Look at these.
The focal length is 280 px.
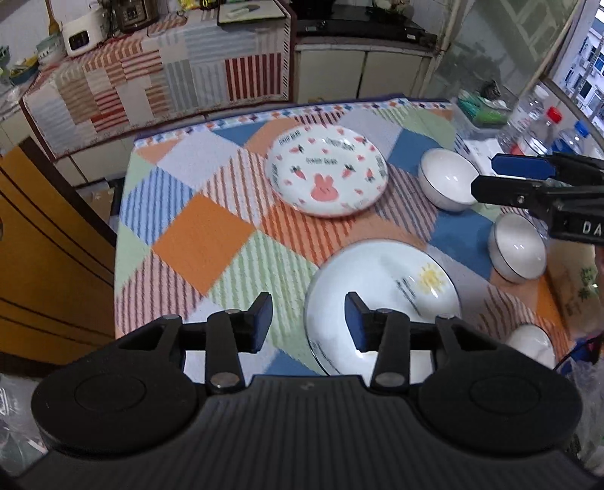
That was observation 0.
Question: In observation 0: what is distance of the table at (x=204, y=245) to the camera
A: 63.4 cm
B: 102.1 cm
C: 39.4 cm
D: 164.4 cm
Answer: C

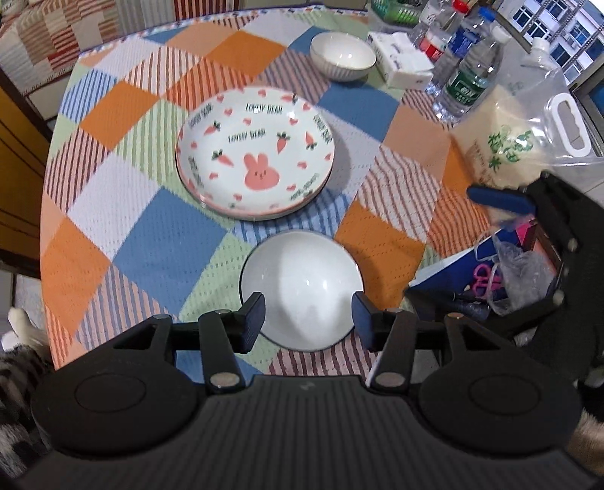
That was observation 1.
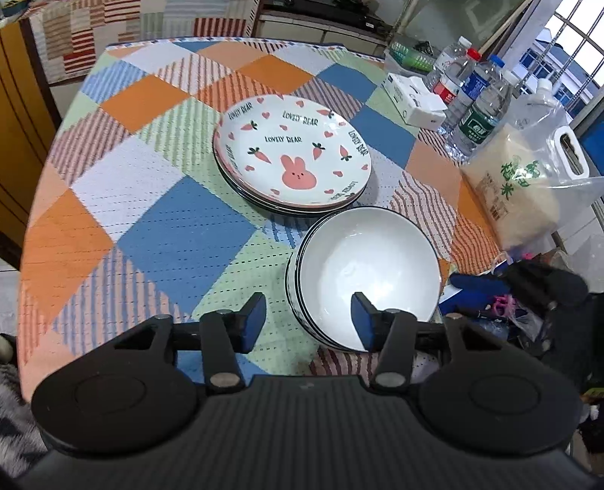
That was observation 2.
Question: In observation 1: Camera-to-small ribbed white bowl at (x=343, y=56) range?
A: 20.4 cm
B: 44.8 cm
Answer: B

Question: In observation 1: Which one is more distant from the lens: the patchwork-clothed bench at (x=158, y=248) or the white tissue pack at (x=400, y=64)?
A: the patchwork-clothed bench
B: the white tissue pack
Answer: B

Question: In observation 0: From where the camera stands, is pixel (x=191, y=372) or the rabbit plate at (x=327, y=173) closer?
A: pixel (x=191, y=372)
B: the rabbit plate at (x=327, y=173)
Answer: A

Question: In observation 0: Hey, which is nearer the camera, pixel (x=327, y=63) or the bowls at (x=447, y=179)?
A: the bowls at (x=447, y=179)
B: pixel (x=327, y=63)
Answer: A

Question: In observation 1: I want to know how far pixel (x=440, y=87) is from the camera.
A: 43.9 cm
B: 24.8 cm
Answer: A

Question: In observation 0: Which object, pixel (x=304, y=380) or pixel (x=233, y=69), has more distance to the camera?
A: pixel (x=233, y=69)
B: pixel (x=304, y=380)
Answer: A

